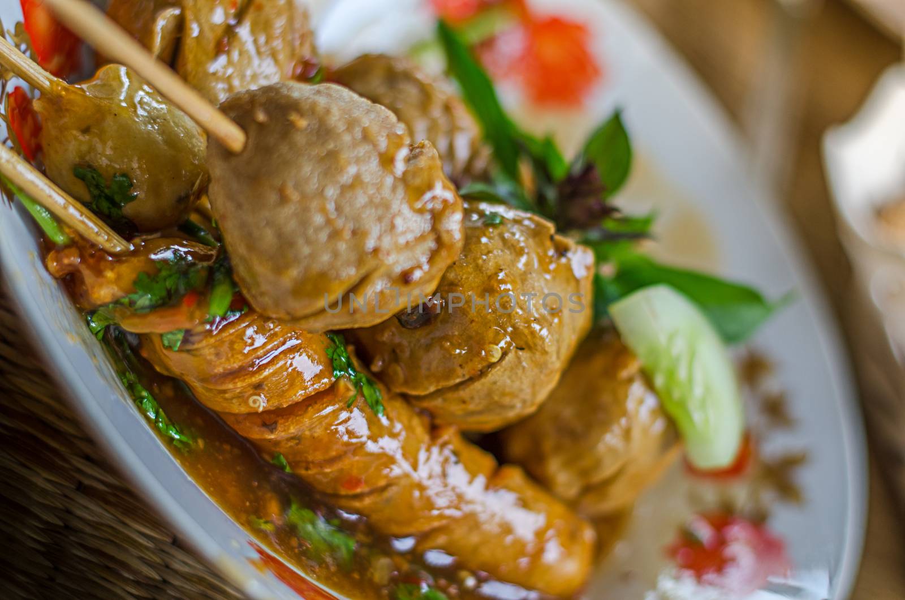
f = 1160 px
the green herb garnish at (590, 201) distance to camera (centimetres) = 22.0
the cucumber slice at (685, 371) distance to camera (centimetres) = 22.7
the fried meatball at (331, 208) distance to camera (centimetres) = 15.9
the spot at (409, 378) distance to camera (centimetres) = 18.7
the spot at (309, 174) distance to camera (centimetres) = 15.8
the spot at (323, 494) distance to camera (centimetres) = 19.0
